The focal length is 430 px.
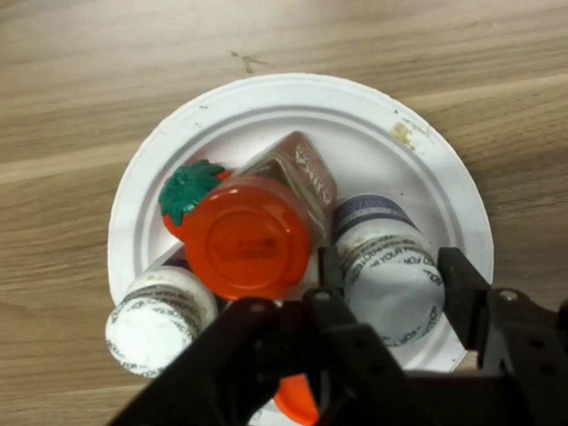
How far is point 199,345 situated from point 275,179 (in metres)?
0.076

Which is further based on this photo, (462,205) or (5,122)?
(5,122)

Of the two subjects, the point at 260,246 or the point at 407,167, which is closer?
the point at 260,246

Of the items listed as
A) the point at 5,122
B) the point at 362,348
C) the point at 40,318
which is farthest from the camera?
the point at 40,318

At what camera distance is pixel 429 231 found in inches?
9.47

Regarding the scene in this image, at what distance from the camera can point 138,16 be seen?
23.8 centimetres

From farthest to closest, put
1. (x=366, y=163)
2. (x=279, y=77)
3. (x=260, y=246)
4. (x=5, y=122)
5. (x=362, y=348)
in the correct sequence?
1. (x=5, y=122)
2. (x=366, y=163)
3. (x=279, y=77)
4. (x=260, y=246)
5. (x=362, y=348)

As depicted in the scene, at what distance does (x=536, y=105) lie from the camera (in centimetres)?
21.8

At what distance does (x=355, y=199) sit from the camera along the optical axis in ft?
0.711

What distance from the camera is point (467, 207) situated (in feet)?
0.721

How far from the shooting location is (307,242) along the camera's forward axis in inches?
5.85

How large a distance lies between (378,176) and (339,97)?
5.2 centimetres

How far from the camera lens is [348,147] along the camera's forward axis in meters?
0.237

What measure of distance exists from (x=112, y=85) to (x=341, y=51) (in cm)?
13.0

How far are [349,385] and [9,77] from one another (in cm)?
26.8

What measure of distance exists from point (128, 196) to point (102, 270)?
71 mm

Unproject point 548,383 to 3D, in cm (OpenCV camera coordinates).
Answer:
(5.1, 3.3, 8.1)

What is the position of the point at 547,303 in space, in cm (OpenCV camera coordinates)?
(15.6, 5.4, 24.7)

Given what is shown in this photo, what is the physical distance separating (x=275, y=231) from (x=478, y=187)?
0.471 ft

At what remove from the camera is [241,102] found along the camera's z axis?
8.69 inches

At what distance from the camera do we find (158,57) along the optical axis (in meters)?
0.243

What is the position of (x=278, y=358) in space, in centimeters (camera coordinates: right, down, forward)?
(-0.1, 3.9, 11.7)

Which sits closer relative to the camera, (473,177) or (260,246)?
(260,246)
